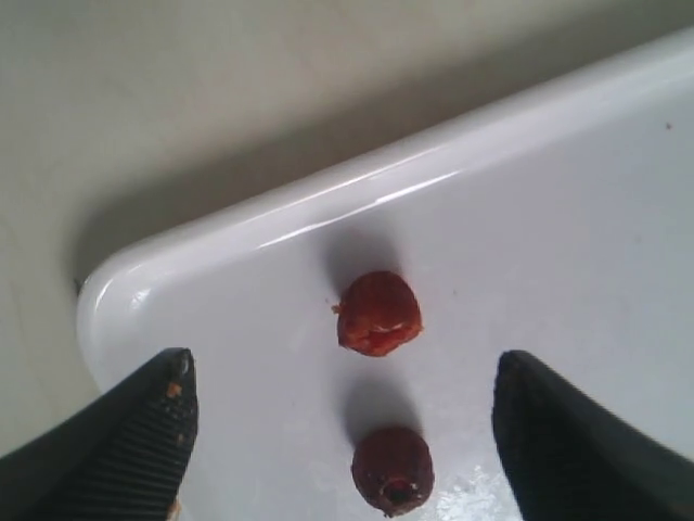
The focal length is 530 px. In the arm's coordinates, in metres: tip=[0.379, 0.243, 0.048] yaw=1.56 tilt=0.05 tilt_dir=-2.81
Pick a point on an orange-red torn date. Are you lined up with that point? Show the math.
Orange-red torn date: at (377, 312)
Where the gripper would land: (344, 286)
Gap right in the picture ≈ 0.010 m
Gap up in the picture ≈ -0.003 m
Picture right, in the arm's axes = (cos(yaw), sin(yaw)) = (cos(1.56), sin(1.56)) = (0.011, 1.000)
Picture up, in the arm's axes = (-sin(yaw), cos(yaw)) = (-1.000, 0.011)
Move = gap right * picture right + gap up * picture up = 0.010 * (0.011, 1.000) + (-0.003) * (-1.000, 0.011) = (0.003, 0.010) m
Goal = tip + move = (0.379, 0.243) + (0.003, 0.010) = (0.382, 0.253) m
Distance to move = sqrt(0.003^2 + 0.010^2) = 0.010 m
Lined up (within 0.02 m)? 0.010 < 0.02, so yes
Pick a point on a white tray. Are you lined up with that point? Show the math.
White tray: at (564, 175)
Where the gripper would land: (344, 286)
Gap right in the picture ≈ 0.070 m
Gap up in the picture ≈ 0.036 m
Picture right, in the arm's axes = (cos(yaw), sin(yaw)) = (cos(1.56), sin(1.56)) = (0.011, 1.000)
Picture up, in the arm's axes = (-sin(yaw), cos(yaw)) = (-1.000, 0.011)
Move = gap right * picture right + gap up * picture up = 0.070 * (0.011, 1.000) + 0.036 * (-1.000, 0.011) = (-0.035, 0.070) m
Goal = tip + move = (0.379, 0.243) + (-0.035, 0.070) = (0.344, 0.313) m
Distance to move = sqrt((-0.035)^2 + 0.070^2) = 0.078 m
Lined up (within 0.02 m)? 0.078 >= 0.02, so no
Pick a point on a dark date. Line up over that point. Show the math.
Dark date: at (393, 470)
Where the gripper would land: (344, 286)
Gap right in the picture ≈ 0.018 m
Gap up in the picture ≈ -0.061 m
Picture right, in the arm's axes = (cos(yaw), sin(yaw)) = (cos(1.56), sin(1.56)) = (0.011, 1.000)
Picture up, in the arm's axes = (-sin(yaw), cos(yaw)) = (-1.000, 0.011)
Move = gap right * picture right + gap up * picture up = 0.018 * (0.011, 1.000) + (-0.061) * (-1.000, 0.011) = (0.061, 0.017) m
Goal = tip + move = (0.379, 0.243) + (0.061, 0.017) = (0.440, 0.260) m
Distance to move = sqrt(0.061^2 + 0.017^2) = 0.063 m
Lined up already (within 0.02 m)? 0.063 >= 0.02, so no
